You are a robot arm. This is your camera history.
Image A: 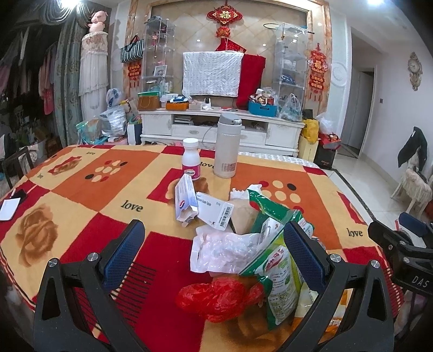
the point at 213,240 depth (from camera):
23.7cm.
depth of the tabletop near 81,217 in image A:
28.1cm.
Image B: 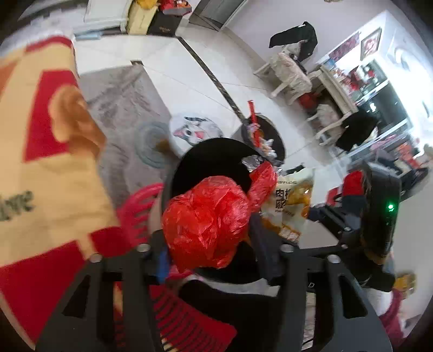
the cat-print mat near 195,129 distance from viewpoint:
64.6cm.
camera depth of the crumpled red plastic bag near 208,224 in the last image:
9.1cm.
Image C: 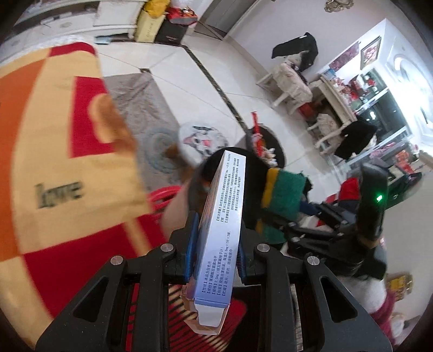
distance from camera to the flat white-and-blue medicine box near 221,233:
8.8cm.
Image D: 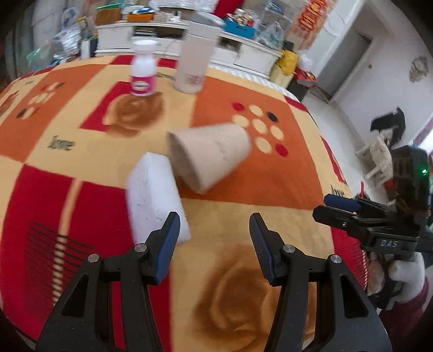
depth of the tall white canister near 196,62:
25.7cm.
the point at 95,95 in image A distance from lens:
173.1cm.
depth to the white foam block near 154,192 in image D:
13.6cm.
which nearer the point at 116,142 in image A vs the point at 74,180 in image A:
The point at 74,180 in image A.
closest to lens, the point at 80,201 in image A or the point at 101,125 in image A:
The point at 80,201 in image A.
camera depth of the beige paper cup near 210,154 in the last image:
17.2cm.
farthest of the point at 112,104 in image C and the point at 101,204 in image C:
The point at 112,104 in image C.
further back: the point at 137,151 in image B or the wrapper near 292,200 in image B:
The point at 137,151 in image B.
